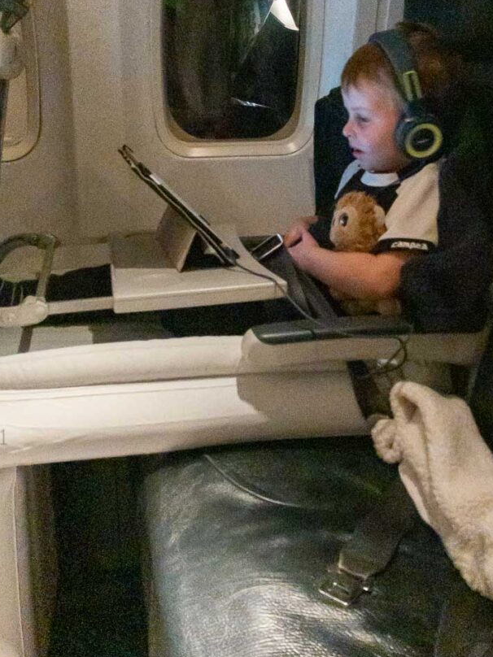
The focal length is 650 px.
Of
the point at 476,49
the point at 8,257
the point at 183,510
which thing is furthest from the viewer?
the point at 8,257

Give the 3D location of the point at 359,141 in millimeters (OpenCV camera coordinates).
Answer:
(220, -364, 1261)

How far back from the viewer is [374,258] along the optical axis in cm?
116

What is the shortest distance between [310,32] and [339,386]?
1088mm

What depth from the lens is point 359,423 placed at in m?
1.19

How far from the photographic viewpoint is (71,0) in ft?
5.18

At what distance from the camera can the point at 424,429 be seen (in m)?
1.05

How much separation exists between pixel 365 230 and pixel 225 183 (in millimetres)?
694

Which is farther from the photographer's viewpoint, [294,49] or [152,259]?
[294,49]

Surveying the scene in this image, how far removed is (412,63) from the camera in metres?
1.14

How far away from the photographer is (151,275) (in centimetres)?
118

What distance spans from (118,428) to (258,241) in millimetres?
622

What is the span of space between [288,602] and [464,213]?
0.70 m

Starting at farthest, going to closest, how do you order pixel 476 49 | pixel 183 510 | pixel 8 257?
pixel 8 257, pixel 476 49, pixel 183 510

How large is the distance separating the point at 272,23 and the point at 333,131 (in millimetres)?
430

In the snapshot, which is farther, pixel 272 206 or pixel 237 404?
pixel 272 206

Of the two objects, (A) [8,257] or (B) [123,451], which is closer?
(B) [123,451]

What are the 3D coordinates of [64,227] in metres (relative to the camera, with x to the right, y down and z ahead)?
(-0.52, -0.29, 1.83)

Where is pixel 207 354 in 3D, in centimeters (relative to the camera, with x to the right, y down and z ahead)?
(-7, 5, 111)

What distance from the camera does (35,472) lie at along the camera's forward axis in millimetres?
1276

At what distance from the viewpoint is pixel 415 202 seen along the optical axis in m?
1.16

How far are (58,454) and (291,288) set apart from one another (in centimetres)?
53

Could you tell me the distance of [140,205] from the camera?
1.83 meters
